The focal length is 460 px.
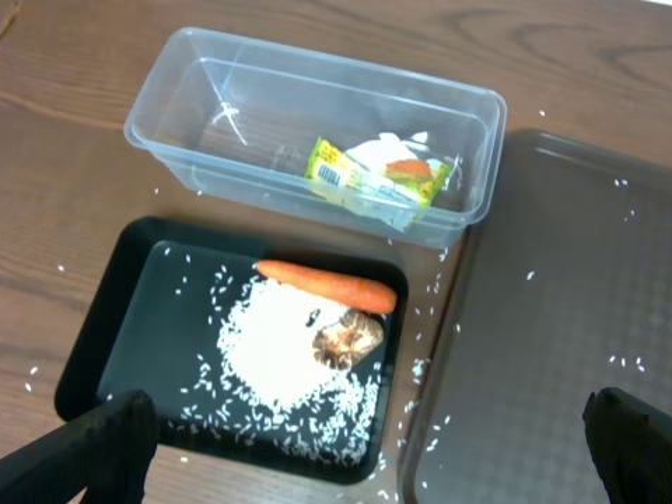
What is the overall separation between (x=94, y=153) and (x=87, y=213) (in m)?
0.07

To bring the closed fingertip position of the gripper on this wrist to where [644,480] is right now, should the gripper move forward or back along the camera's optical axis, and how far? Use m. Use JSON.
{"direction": "back", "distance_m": 0.019}

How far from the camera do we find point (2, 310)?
1.509ft

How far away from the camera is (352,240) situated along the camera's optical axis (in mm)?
458

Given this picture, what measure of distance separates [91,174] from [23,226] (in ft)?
0.27

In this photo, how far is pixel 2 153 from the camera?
1.711 feet

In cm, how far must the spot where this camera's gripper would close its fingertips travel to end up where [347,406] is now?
32.3

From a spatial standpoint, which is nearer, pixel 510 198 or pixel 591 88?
pixel 510 198

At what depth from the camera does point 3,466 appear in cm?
6.7

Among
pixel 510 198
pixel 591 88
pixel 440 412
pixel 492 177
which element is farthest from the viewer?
pixel 591 88

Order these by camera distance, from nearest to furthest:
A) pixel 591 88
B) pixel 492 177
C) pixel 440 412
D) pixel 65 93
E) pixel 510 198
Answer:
pixel 492 177 → pixel 440 412 → pixel 510 198 → pixel 591 88 → pixel 65 93

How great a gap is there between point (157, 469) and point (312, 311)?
0.611 ft

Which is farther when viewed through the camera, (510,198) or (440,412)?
(510,198)

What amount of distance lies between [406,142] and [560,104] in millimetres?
187

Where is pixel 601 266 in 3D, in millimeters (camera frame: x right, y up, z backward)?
(263, -15, -428)

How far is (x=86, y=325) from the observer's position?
416mm

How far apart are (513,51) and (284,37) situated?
275 millimetres

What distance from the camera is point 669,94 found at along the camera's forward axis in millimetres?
494

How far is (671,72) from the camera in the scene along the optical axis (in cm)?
50.4

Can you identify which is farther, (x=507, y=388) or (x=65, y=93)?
(x=65, y=93)

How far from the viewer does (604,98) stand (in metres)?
0.50

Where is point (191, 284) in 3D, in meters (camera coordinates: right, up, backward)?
(-0.138, -0.032, -0.450)

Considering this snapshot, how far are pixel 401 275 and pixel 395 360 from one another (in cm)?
8.0

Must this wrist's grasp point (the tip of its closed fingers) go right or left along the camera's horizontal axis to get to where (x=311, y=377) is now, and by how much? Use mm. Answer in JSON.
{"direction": "left", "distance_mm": 28}

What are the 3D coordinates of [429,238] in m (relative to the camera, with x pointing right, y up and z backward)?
(0.088, 0.012, -0.421)

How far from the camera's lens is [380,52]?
1.763ft

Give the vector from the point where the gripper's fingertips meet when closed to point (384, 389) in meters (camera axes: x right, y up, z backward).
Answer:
(0.036, -0.089, -0.308)
